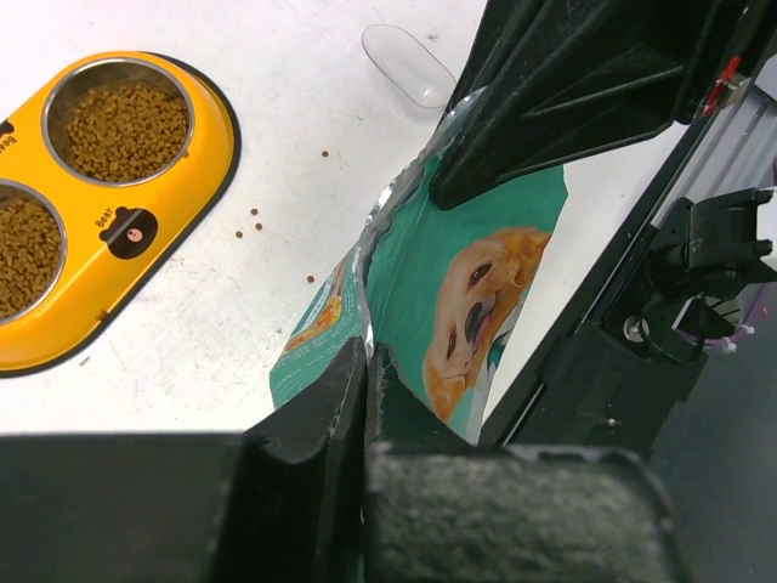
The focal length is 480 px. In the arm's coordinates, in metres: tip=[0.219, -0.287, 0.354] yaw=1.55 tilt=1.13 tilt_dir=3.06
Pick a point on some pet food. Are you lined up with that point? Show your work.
Pet food: pixel (125, 130)
Where the gripper would land if it went straight down: (336, 394)
Offset right in the picture ≈ -0.215 m
Offset up in the picture ≈ 0.243 m
Picture right, in the arm's axes = (cos(yaw), sin(yaw)) = (cos(1.55), sin(1.55)) = (0.021, 1.000)
Picture up, in the arm's axes = (-sin(yaw), cos(yaw)) = (-1.000, 0.021)
Move = offset right × picture right + offset up × picture up = -0.215 × (0.021, 1.000) + 0.243 × (-1.000, 0.021) = (-0.248, -0.210) m
Goal = tip + move = (0.219, -0.287) + (-0.248, -0.210) = (-0.029, -0.497) m
Distance to move = √((-0.248)² + (-0.210)²) = 0.325 m
Lined up (within 0.02 m)? 0.325 ≥ 0.02, so no
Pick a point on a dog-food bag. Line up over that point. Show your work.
Dog-food bag: pixel (432, 282)
Where the gripper would land if it went straight down: (336, 394)
Offset right in the picture ≈ 0.026 m
Offset up in the picture ≈ 0.032 m
Picture right, in the arm's axes = (cos(yaw), sin(yaw)) = (cos(1.55), sin(1.55)) = (0.021, 1.000)
Picture up, in the arm's axes = (-sin(yaw), cos(yaw)) = (-1.000, 0.021)
Move = offset right × picture right + offset up × picture up = 0.026 × (0.021, 1.000) + 0.032 × (-1.000, 0.021) = (-0.031, 0.027) m
Goal = tip + move = (0.219, -0.287) + (-0.031, 0.027) = (0.188, -0.260) m
Distance to move = √((-0.031)² + 0.027²) = 0.041 m
Lined up before the move (within 0.02 m)? 0.041 ≥ 0.02, so no
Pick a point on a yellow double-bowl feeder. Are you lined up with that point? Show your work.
Yellow double-bowl feeder: pixel (90, 225)
Where the gripper would land if it went straight down: (336, 394)
Offset right in the picture ≈ -0.234 m
Offset up in the picture ≈ 0.145 m
Picture right, in the arm's axes = (cos(yaw), sin(yaw)) = (cos(1.55), sin(1.55)) = (0.021, 1.000)
Picture up, in the arm's axes = (-sin(yaw), cos(yaw)) = (-1.000, 0.021)
Move = offset right × picture right + offset up × picture up = -0.234 × (0.021, 1.000) + 0.145 × (-1.000, 0.021) = (-0.150, -0.231) m
Goal = tip + move = (0.219, -0.287) + (-0.150, -0.231) = (0.069, -0.518) m
Distance to move = √((-0.150)² + (-0.231)²) = 0.275 m
Lined up (within 0.02 m)? 0.275 ≥ 0.02, so no
